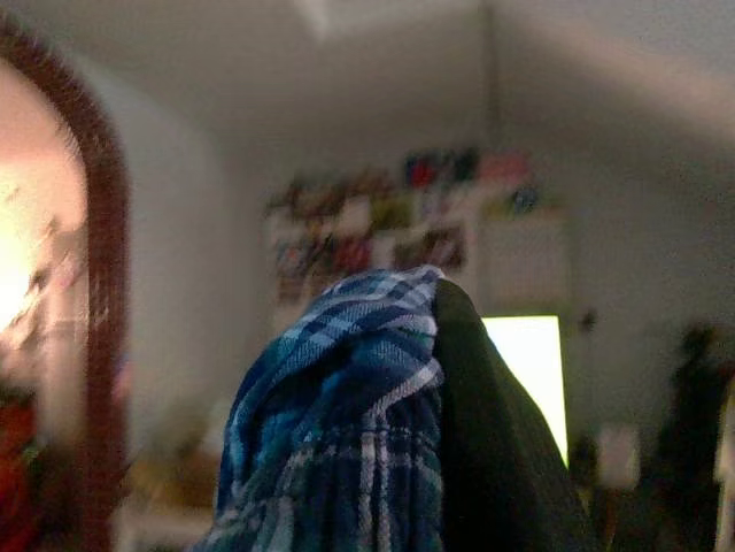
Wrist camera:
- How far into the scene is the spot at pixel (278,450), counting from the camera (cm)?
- The distance from the camera to the spot at pixel (278,450) is 6.4 cm.
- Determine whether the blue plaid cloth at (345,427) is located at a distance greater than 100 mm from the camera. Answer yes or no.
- no
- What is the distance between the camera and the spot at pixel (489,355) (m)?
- The camera sees the spot at pixel (489,355) at a depth of 0.063 m.
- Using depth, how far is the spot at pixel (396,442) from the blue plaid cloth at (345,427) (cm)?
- distance from the spot at pixel (396,442) to the blue plaid cloth at (345,427) is roughly 0.7 cm
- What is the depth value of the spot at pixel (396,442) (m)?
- Along the camera's viewing axis, the spot at pixel (396,442) is 0.060 m out.
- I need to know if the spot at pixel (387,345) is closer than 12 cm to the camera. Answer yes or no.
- yes
